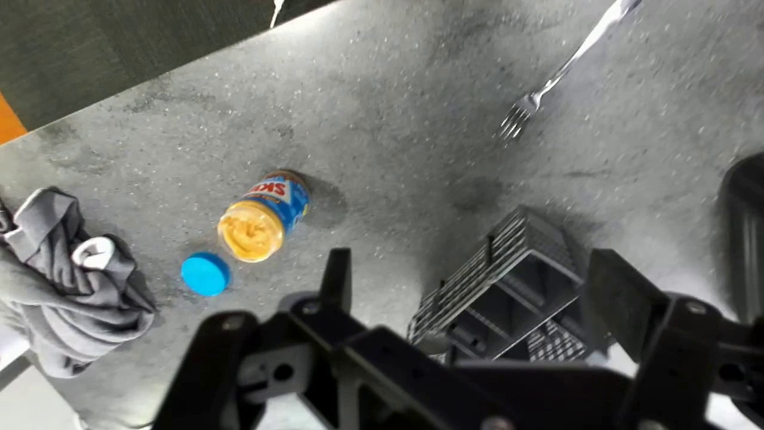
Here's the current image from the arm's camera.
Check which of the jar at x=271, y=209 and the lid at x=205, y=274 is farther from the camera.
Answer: the lid
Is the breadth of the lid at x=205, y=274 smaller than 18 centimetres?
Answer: yep
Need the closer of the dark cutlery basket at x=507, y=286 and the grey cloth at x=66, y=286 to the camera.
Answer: the dark cutlery basket
